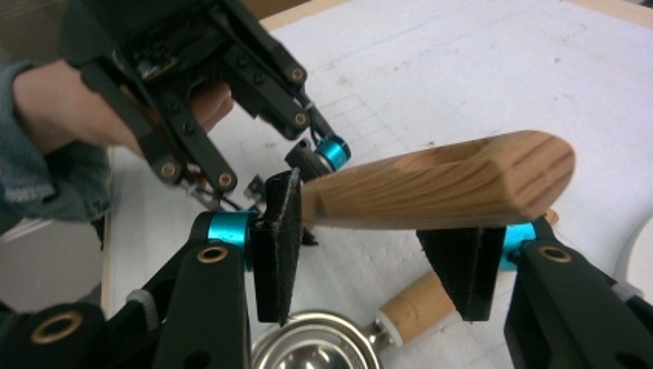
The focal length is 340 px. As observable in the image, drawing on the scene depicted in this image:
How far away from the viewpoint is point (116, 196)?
294 mm

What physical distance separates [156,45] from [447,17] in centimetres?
35.7

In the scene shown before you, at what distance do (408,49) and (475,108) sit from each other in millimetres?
119

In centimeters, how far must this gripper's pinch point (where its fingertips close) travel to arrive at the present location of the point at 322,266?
10.9

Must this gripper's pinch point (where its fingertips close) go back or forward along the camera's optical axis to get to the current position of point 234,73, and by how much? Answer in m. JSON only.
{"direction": "forward", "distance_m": 0.042}

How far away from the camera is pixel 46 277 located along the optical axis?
1109mm

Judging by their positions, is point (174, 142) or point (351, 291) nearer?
point (174, 142)

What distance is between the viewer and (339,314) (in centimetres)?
18.9

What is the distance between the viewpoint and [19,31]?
6.483 ft

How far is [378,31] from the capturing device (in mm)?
399

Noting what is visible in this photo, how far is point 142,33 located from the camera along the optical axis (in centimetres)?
12.9

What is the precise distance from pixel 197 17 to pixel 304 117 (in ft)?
0.20

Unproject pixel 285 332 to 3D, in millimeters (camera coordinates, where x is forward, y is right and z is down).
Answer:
(178, -22, 80)

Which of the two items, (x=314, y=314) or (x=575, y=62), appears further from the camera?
(x=575, y=62)

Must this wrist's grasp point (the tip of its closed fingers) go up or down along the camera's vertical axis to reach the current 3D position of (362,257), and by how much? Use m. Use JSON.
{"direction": "down", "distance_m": 0.040}

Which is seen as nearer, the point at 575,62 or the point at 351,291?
the point at 351,291

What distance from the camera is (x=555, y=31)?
1.084 feet

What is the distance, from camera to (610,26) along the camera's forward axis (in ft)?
1.04

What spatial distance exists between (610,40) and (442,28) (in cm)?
15.4

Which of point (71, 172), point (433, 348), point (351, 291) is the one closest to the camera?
point (433, 348)

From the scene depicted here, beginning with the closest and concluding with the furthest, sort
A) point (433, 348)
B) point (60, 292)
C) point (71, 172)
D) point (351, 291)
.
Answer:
1. point (433, 348)
2. point (351, 291)
3. point (71, 172)
4. point (60, 292)

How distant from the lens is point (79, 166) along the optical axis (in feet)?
0.77

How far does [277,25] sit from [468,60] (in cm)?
28.2

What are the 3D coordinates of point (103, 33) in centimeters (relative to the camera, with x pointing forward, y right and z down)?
(12.9, -8.7, -5.9)

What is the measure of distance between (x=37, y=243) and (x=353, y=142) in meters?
1.45

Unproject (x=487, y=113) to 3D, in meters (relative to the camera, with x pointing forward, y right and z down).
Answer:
(0.273, 0.131, -0.058)

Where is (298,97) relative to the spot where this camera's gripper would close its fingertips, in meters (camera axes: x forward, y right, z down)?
(0.051, -0.023, -0.049)
